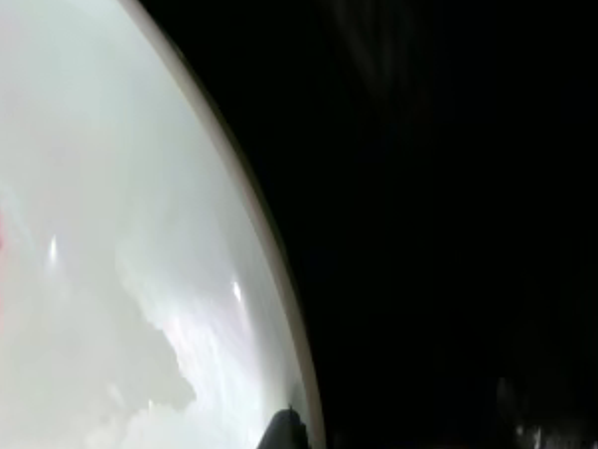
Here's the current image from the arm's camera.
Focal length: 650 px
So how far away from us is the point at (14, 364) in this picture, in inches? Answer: approximately 4.4 inches
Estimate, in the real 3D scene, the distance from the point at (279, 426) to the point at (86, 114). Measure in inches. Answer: approximately 2.0 inches
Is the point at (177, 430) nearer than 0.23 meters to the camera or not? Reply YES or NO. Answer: YES
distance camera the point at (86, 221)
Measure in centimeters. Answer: approximately 9.7 centimeters
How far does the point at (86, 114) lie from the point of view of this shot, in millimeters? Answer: approximately 93 millimeters
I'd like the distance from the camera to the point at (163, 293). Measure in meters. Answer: approximately 0.098 meters
